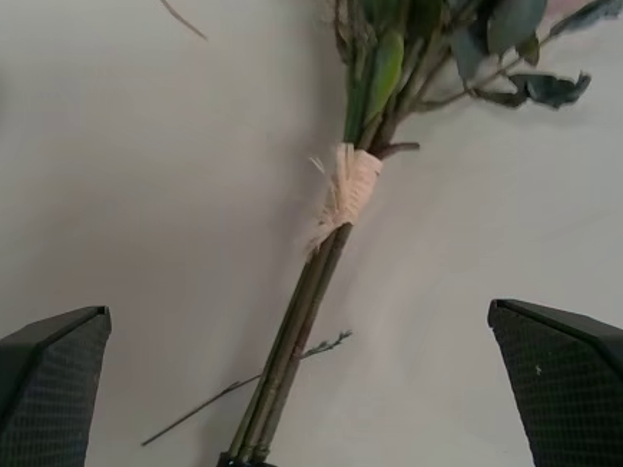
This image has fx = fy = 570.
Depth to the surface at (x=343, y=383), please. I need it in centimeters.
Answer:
The camera is 17.8 centimetres from the surface at (x=343, y=383).
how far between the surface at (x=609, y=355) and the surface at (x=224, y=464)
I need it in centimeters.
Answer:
approx 11.1 centimetres
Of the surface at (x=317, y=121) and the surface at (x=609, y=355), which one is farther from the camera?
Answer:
the surface at (x=317, y=121)
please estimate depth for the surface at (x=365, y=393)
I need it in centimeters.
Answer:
Around 17.8 centimetres.
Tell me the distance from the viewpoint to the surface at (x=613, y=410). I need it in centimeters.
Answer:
Roughly 7.2 centimetres from the viewpoint.
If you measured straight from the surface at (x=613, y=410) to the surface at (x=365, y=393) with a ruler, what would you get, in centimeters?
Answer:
11.2 centimetres
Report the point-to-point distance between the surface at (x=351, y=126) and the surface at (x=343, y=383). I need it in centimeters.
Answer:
Close to 8.3 centimetres.
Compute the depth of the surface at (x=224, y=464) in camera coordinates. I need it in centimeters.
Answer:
15.3 centimetres.
